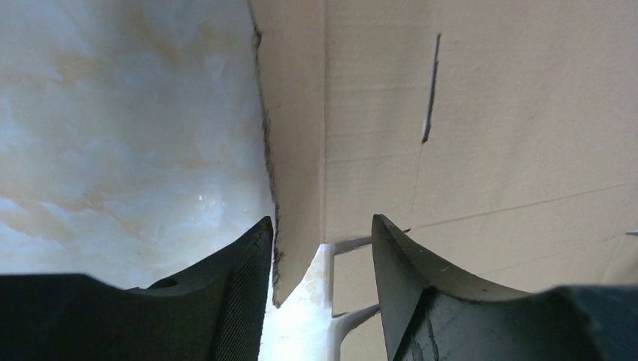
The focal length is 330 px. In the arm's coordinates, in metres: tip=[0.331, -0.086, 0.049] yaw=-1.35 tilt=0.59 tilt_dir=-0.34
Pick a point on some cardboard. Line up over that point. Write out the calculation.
Cardboard: at (512, 193)
Going straight down, the gripper lands at: (302, 192)
Offset right in the picture ≈ 0.162 m
Offset up in the picture ≈ -0.025 m
Picture right, in the arm's axes = (cos(yaw), sin(yaw)) = (cos(-1.35), sin(-1.35)) = (0.219, -0.976)
Picture up, in the arm's axes = (-sin(yaw), cos(yaw)) = (0.976, 0.219)
Move = offset right × picture right + offset up × picture up = 0.162 × (0.219, -0.976) + (-0.025) × (0.976, 0.219) = (0.011, -0.164) m
Target = tip + move = (0.331, -0.086) + (0.011, -0.164) = (0.342, -0.250) m
Distance to move = √(0.011² + (-0.164)²) = 0.164 m
Lined up before moving (within 0.02 m)? 0.164 ≥ 0.02, so no
